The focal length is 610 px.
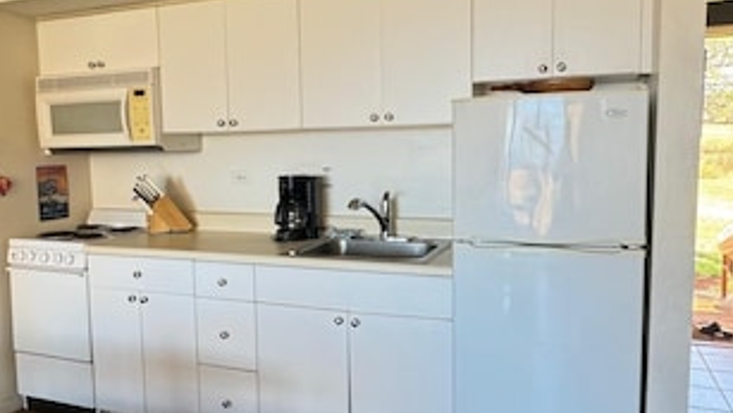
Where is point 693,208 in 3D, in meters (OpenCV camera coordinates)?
(1.02, 0.01, 1.96)

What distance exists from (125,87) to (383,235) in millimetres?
1448

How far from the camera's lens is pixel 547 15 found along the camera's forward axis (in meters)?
2.29

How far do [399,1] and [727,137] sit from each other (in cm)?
391

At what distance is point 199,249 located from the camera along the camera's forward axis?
2666 mm

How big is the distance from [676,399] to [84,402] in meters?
2.55

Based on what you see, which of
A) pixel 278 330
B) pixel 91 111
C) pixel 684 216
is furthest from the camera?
pixel 91 111

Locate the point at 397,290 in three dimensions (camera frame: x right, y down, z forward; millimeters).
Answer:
(111, 318, 2320)

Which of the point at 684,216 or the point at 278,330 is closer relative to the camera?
the point at 684,216

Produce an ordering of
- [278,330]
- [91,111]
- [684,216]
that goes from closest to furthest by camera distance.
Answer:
[684,216] → [278,330] → [91,111]

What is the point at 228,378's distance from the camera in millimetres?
2614

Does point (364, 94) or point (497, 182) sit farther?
point (364, 94)

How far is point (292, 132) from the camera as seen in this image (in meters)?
3.05

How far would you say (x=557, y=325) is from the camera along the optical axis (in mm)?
2057

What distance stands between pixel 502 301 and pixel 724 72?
4.23m

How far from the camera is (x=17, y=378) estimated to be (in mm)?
3051

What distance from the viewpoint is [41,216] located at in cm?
322

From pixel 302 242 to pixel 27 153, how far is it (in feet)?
5.10

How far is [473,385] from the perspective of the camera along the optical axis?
7.15 ft

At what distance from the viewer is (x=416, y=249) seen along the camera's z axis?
2.83 meters

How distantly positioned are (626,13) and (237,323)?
192 cm

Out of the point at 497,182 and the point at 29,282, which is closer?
the point at 497,182

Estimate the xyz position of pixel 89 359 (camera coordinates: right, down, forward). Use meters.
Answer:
(-1.33, 0.73, 2.85)
